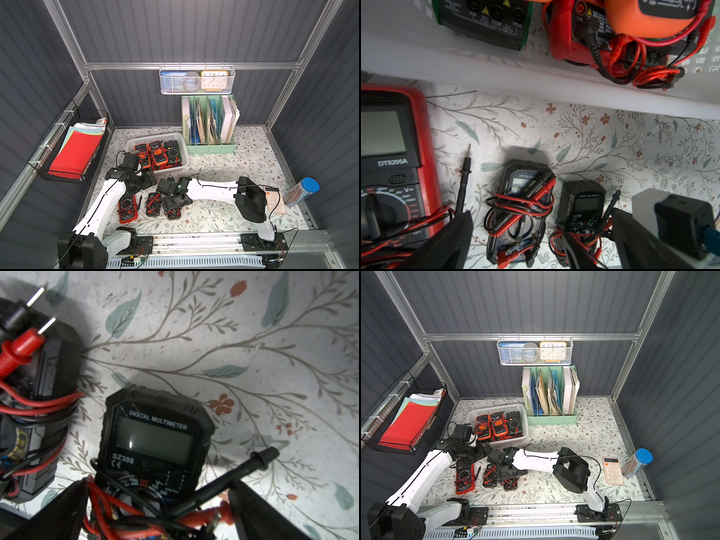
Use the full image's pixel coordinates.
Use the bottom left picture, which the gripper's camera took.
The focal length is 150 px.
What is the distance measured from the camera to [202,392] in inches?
4.43

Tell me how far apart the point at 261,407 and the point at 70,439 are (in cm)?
15.5

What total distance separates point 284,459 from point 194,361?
0.098 metres

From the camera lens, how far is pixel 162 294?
0.310ft

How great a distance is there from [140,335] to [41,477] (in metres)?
0.119

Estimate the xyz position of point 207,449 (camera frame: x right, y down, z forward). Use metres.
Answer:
(0.017, 0.025, 0.097)

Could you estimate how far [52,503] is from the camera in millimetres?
65

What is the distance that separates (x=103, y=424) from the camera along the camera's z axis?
0.088 metres

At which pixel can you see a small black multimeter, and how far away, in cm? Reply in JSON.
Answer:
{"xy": [154, 434], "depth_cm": 8.9}

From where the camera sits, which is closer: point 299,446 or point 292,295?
point 292,295

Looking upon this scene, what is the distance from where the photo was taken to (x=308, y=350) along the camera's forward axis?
10.6 cm

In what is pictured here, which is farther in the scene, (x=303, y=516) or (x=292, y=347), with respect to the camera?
(x=303, y=516)

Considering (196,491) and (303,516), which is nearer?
(196,491)

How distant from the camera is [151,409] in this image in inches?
3.38

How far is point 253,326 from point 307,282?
0.033m

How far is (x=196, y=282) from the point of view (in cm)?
9.4

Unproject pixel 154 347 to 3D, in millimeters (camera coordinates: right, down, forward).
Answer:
(-18, -38, 103)

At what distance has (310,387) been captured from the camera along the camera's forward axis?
0.371 feet
